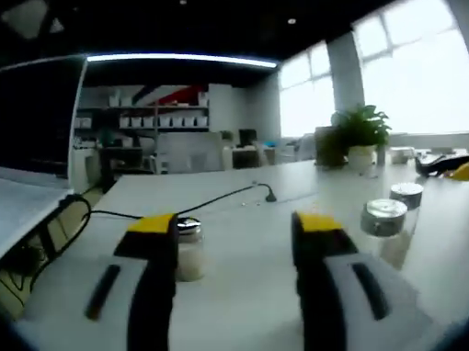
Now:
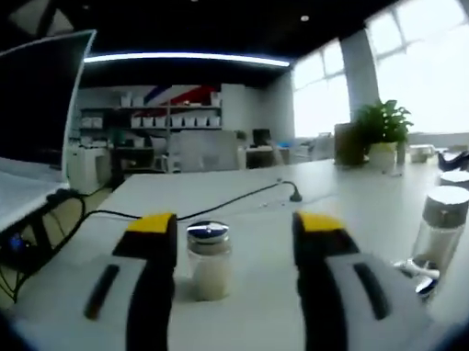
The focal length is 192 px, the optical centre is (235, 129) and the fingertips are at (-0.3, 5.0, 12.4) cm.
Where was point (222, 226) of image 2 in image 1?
[195, 223]
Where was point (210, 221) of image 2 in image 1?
[187, 218]
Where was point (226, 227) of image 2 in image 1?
[201, 222]
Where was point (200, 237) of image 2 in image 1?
[181, 229]
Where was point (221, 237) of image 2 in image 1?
[195, 230]
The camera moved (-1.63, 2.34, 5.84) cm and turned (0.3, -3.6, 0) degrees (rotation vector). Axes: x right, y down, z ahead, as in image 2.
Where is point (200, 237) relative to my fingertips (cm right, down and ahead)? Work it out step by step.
Same point in image 1: (181, 229)
Lens distortion: too large to triangulate
Depth by eye ≈ 16.2 cm
Right of the camera ≈ -3.3 cm
Down from the camera ≈ 10.4 cm
From the fingertips = (right, down, depth) - fingertips = (-3.3, 10.4, 16.2) - (-0.3, 5.0, 12.4) = (-3.0, 5.4, 3.8) cm
If I closed now, would that point be between the fingertips? no
